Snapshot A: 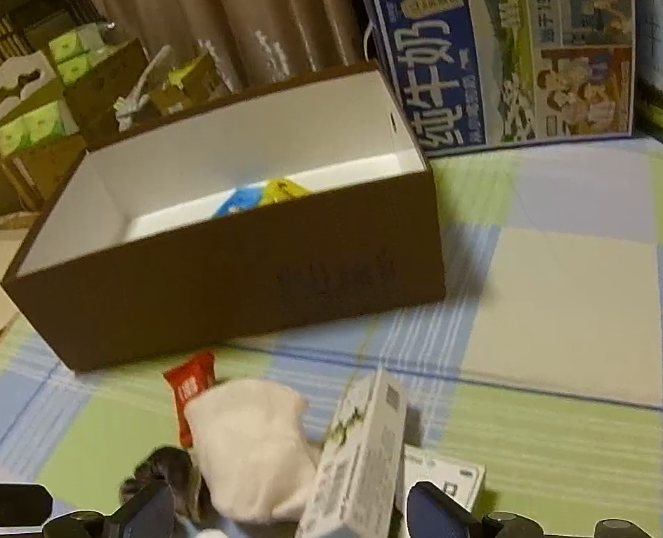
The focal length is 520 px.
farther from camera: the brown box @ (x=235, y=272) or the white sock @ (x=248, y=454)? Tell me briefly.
the brown box
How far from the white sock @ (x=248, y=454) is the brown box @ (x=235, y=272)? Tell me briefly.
~14.5 centimeters
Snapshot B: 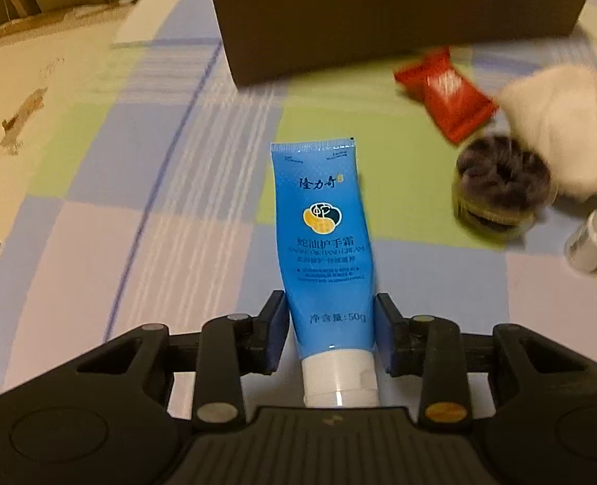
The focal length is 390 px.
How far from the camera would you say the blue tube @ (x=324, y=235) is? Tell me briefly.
16.2 centimeters, roughly.
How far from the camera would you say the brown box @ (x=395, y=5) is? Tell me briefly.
Its depth is about 23.5 centimeters.
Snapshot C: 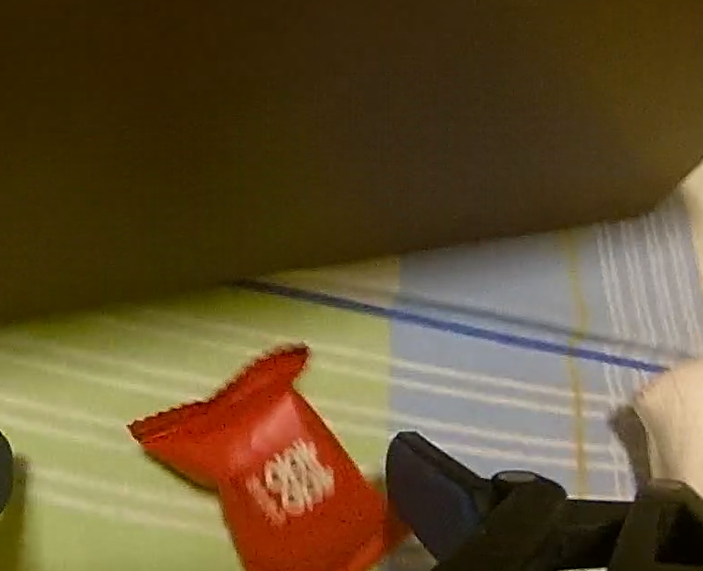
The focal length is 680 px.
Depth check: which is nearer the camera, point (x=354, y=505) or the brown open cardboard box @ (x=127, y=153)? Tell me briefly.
The brown open cardboard box @ (x=127, y=153) is closer.
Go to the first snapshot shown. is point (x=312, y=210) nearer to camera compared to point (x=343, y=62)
Yes.
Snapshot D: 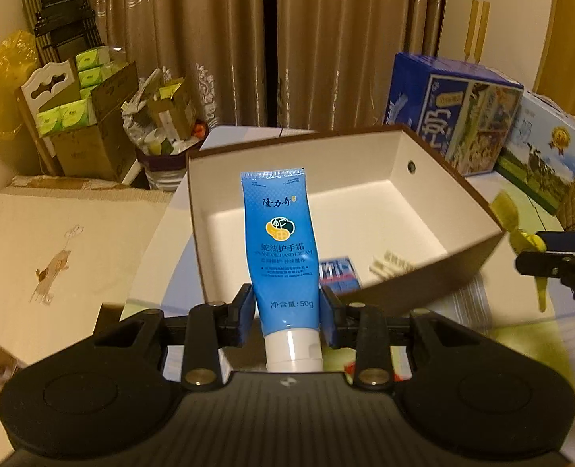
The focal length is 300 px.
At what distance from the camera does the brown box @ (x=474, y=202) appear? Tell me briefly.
Somewhere near 33.1 centimeters.
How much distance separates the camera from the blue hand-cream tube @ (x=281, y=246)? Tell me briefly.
I'd estimate 16.1 centimeters.
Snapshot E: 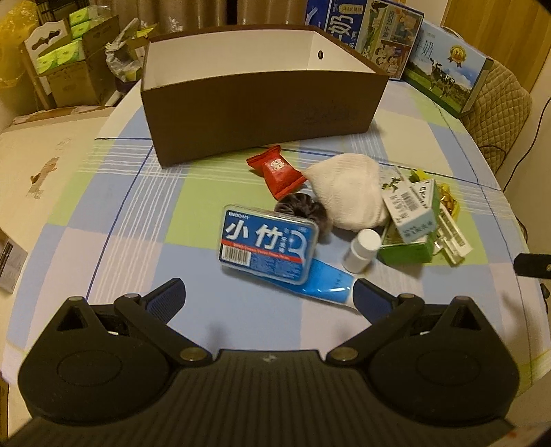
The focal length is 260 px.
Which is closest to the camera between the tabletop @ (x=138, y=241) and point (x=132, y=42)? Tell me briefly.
The tabletop @ (x=138, y=241), it seems.
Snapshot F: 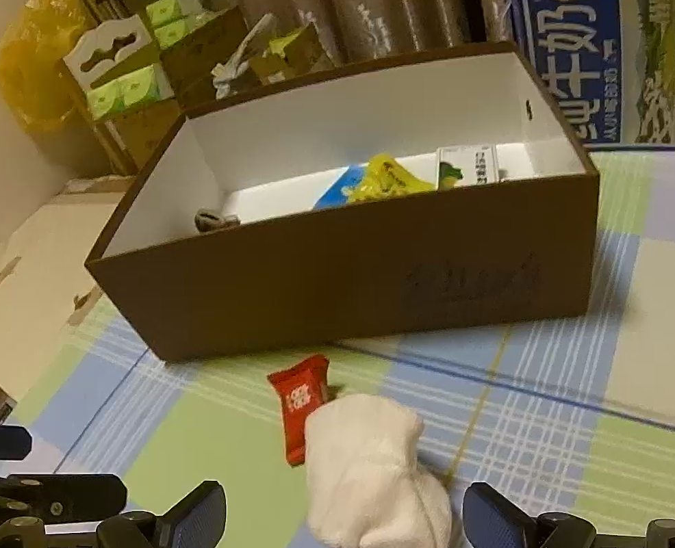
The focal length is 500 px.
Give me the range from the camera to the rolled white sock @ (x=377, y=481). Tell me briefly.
About 22.9 centimeters.
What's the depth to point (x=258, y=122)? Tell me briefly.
52.1 centimeters or so.
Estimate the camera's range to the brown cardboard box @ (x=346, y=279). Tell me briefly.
33.0 centimeters or so.
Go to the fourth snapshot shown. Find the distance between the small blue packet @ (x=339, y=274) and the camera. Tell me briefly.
Around 34.5 centimeters.
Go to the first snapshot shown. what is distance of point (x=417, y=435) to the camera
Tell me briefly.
It's about 32.4 centimeters away.
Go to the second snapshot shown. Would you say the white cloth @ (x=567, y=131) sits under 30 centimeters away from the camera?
Yes.
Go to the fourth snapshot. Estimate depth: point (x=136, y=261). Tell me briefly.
72.6 centimeters or so.
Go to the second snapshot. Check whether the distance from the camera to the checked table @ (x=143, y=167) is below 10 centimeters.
No.
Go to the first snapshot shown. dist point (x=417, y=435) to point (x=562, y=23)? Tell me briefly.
Somewhere around 42.8 centimeters.
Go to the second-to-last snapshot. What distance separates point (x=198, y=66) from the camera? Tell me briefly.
It's roughly 43.6 centimeters from the lens.
